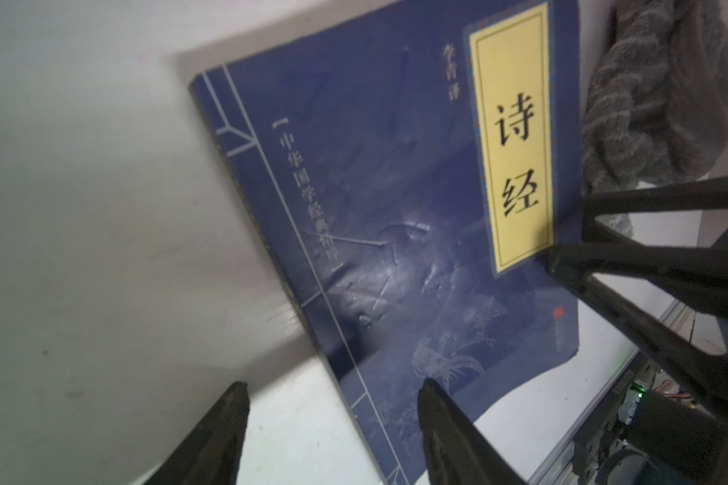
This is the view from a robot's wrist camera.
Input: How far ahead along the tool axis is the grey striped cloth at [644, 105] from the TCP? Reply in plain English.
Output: 122 millimeters more.
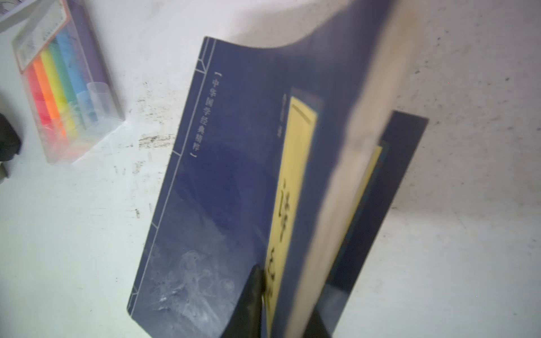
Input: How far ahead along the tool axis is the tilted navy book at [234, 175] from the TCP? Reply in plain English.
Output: 35 millimeters more.
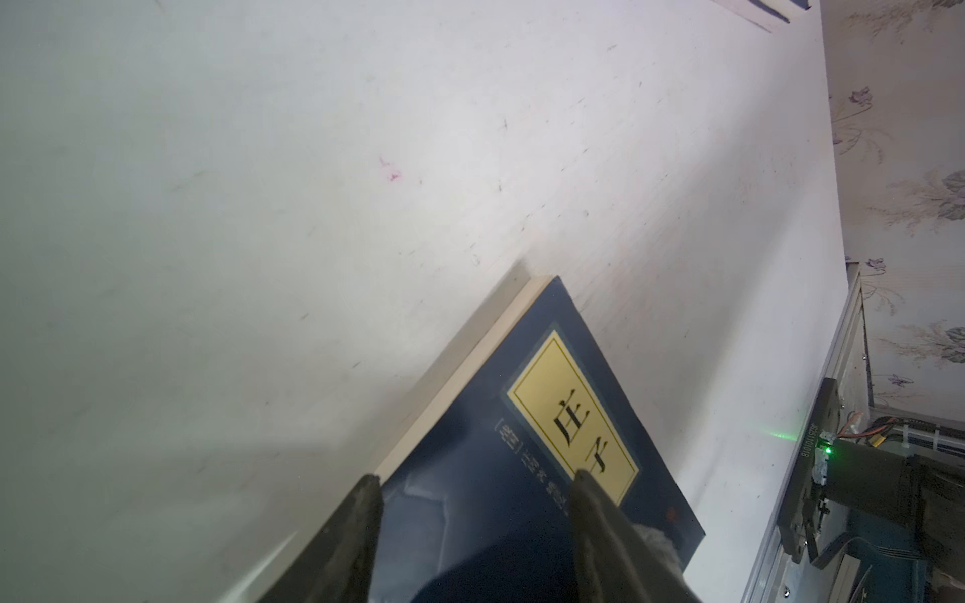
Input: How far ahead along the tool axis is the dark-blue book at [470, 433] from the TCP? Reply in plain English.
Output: 16 millimeters more.
